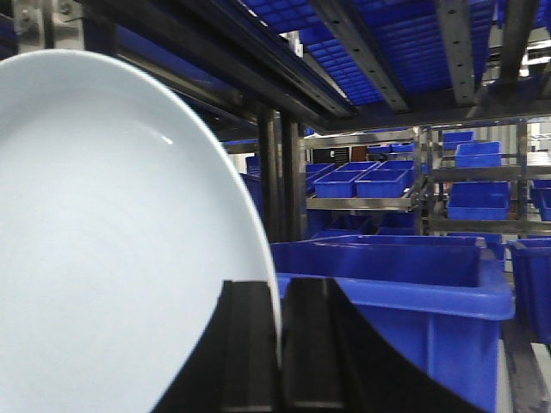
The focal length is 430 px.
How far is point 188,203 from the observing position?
6.14 inches

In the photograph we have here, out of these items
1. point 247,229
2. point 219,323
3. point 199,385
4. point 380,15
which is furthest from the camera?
point 380,15

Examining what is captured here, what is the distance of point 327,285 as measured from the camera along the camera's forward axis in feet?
0.36

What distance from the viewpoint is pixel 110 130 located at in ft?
0.54

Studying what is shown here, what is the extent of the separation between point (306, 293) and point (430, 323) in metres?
0.22

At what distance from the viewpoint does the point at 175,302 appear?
16.0cm

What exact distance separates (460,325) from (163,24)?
47.2 cm

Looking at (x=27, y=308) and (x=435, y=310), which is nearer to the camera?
(x=27, y=308)

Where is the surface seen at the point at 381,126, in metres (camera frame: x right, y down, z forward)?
(0.261, -0.159, 1.051)

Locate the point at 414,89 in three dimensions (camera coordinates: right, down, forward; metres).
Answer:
(0.305, -0.224, 0.945)

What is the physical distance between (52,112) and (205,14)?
0.46m

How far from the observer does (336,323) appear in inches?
3.69

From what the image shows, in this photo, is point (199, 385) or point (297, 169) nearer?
point (199, 385)

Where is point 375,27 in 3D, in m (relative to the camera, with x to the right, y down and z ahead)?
(0.163, -0.265, 0.700)

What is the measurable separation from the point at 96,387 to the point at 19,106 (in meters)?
0.12

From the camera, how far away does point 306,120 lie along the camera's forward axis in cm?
100.2

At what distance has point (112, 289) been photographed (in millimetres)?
169

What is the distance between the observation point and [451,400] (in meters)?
0.07

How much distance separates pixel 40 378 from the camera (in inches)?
6.82

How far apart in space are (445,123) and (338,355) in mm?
1000

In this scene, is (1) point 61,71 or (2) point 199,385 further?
(1) point 61,71

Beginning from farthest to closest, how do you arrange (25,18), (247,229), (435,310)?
(25,18)
(435,310)
(247,229)

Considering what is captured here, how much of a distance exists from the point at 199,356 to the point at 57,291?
12.0 cm
